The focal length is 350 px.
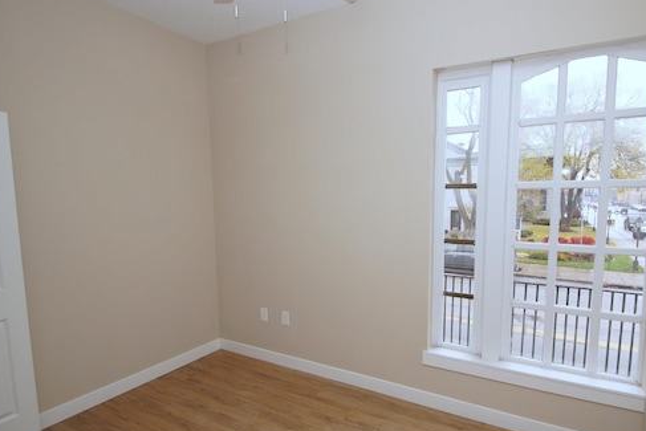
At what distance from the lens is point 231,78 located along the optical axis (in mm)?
3346

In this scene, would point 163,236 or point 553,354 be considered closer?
point 553,354

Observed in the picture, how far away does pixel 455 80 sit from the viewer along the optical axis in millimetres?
2433

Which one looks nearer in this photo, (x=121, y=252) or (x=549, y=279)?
(x=549, y=279)

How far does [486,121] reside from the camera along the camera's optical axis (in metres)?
2.33

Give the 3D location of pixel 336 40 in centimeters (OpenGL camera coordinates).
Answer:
(11, 131, -277)

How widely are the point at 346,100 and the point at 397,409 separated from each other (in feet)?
7.62

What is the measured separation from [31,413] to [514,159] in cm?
344

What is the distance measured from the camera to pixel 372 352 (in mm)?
2706

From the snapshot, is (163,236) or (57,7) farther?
(163,236)

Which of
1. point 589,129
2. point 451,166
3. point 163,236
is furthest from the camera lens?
point 163,236

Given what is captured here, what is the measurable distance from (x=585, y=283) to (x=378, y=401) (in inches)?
63.9

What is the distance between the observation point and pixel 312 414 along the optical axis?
2.42 m

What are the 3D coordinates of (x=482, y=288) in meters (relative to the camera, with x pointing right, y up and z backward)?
(1.09, -0.50, -2.33)

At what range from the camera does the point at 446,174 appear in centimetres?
248

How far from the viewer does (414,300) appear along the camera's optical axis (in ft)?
8.21

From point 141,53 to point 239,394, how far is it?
9.23ft

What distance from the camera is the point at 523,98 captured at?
87.5 inches

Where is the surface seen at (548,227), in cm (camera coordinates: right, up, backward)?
(143, -8, -215)

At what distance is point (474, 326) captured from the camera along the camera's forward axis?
238cm

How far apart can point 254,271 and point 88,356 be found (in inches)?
54.8

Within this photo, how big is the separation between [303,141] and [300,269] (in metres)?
1.08

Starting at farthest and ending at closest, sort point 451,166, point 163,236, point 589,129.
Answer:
point 163,236, point 451,166, point 589,129
